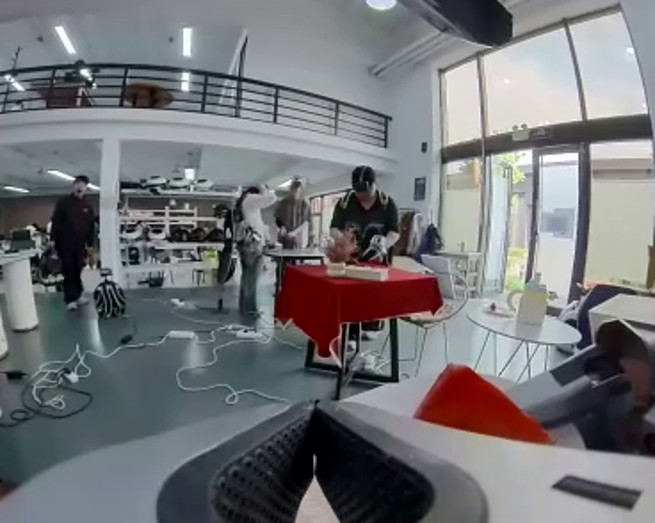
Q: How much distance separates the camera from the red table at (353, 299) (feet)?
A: 4.2 feet
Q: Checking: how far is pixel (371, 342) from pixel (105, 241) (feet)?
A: 12.2 feet
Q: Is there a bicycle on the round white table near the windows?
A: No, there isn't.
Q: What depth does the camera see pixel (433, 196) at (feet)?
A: 15.5 feet
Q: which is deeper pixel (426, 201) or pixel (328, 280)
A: pixel (426, 201)
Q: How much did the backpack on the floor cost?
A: The photo can't show what the backpack cost, so I can't tell.
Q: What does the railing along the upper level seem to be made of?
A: It seems to be made of black metal.
